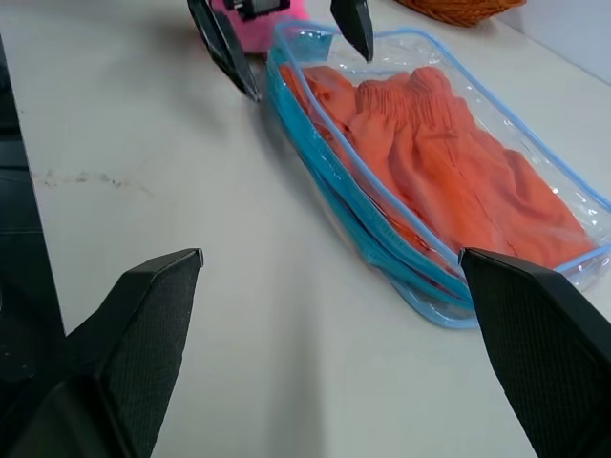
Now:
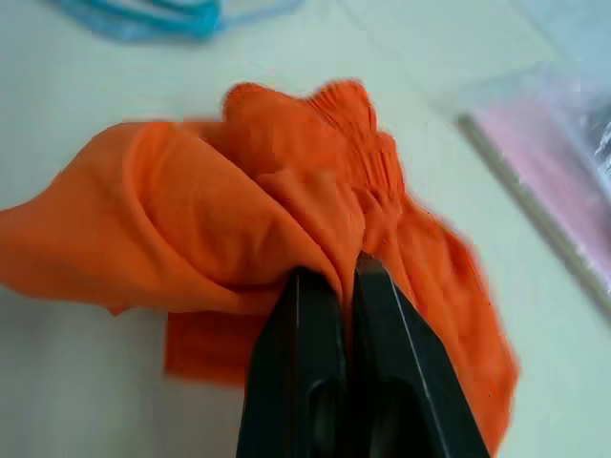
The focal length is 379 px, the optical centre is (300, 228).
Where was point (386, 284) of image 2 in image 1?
on the gripper
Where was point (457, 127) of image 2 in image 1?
out of view
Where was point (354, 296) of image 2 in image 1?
on the gripper
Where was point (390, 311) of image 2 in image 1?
on the gripper
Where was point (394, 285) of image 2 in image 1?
on the gripper
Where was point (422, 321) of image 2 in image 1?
on the gripper
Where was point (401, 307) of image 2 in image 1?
on the gripper
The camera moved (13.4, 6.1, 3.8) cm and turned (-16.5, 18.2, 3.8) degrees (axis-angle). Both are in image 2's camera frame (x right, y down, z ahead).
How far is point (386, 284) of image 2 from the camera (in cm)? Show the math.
In image 1: it moves with the camera, so can't triangulate
Depth by eye ≈ 7.1 cm
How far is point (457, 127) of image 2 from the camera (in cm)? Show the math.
In image 1: out of view, so can't triangulate
Depth by eye ≈ 30.1 cm
